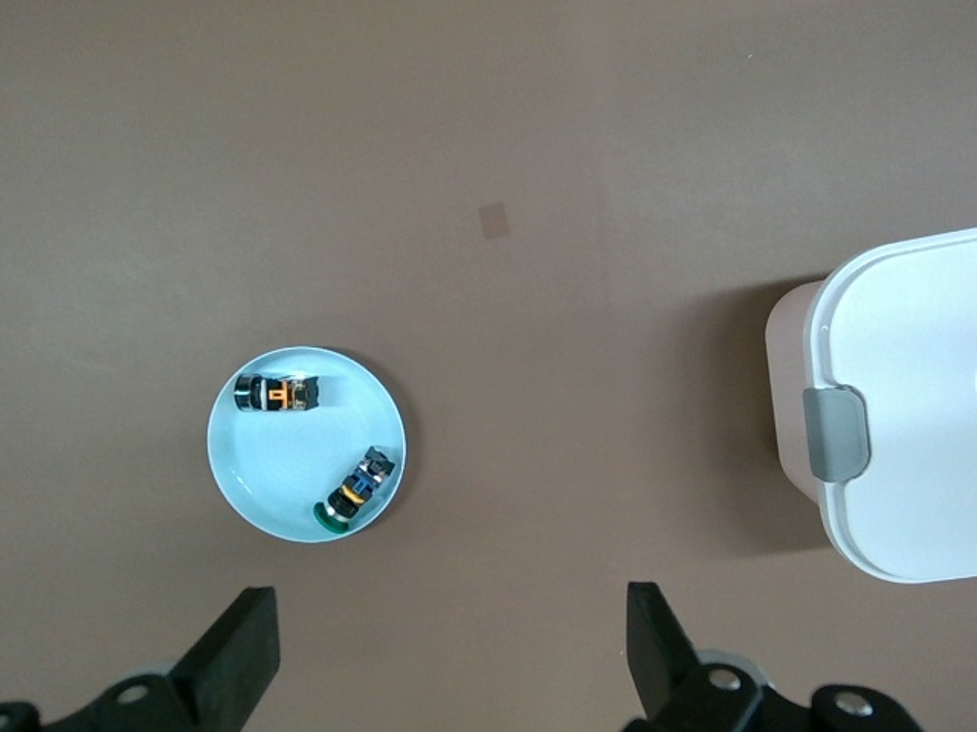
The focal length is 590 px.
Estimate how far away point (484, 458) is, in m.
0.56
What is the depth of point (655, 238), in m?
0.53
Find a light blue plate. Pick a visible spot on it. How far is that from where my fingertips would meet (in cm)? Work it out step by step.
Where the fingertips would meet: at (456, 595), depth: about 16.4 cm
Light blue plate: at (277, 461), depth: about 56.0 cm
Ahead = object depth - fingertip depth = 56.0 - 16.4 = 39.6 cm
Right of the fingertips: about -19.5 cm
Down from the fingertips: about 2.2 cm
Straight-line distance = sqrt(ahead^2 + right^2 + down^2) = sqrt(39.6^2 + (-19.5)^2 + 2.2^2) = 44.2 cm
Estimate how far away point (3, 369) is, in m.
0.56
